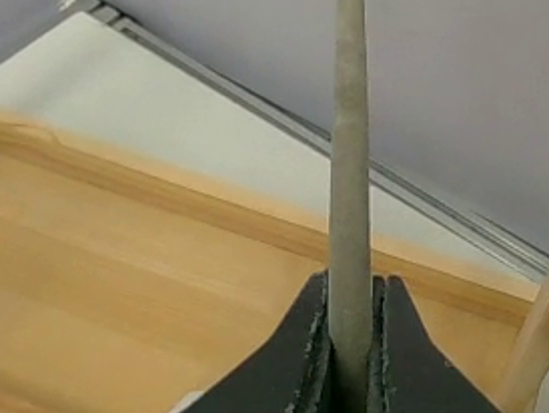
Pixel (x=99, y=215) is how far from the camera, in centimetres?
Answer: Roughly 72.0cm.
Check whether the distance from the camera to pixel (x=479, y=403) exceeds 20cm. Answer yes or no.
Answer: No.
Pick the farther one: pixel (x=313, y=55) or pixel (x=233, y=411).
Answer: Pixel (x=313, y=55).
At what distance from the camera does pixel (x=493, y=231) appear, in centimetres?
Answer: Roughly 73.4cm.
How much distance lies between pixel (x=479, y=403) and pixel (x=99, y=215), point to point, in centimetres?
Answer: Roughly 65.9cm.
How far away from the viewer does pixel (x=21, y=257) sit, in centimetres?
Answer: Roughly 69.7cm.
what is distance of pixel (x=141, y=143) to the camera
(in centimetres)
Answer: Roughly 77.8cm.
